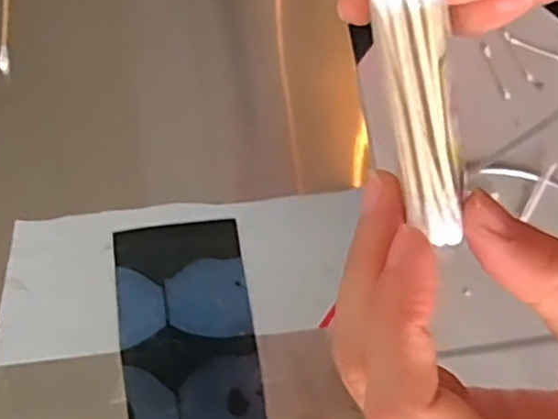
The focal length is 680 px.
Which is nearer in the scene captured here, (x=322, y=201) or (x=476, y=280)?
(x=322, y=201)

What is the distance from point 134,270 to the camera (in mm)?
317

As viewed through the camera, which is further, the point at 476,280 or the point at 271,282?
the point at 476,280

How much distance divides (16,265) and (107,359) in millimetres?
62

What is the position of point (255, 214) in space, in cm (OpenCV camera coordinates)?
(-1.2, 0.2, 33.0)

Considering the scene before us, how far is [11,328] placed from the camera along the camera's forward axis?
0.30 metres

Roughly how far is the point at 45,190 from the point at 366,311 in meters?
0.23

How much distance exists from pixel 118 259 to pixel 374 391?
0.18 metres

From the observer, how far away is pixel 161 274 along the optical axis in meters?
0.32

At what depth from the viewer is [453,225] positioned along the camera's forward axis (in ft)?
0.58

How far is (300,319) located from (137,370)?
0.08 meters

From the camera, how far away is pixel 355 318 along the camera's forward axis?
0.592 ft

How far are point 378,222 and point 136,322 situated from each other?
0.17 meters

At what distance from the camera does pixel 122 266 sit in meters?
0.32

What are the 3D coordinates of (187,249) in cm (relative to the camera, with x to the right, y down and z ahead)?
(-4.4, 1.9, 32.2)

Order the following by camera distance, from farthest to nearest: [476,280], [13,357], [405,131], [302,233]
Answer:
[476,280] > [302,233] > [13,357] > [405,131]

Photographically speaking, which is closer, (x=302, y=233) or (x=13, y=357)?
(x=13, y=357)

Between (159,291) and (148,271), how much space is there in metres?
0.01

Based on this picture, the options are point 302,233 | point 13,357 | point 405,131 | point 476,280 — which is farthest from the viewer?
point 476,280

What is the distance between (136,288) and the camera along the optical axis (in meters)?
0.32

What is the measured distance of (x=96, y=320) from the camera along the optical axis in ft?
1.01

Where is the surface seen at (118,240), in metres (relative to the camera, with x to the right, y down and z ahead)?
(-0.076, 0.015, 0.318)

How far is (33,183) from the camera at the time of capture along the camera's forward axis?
0.35 m
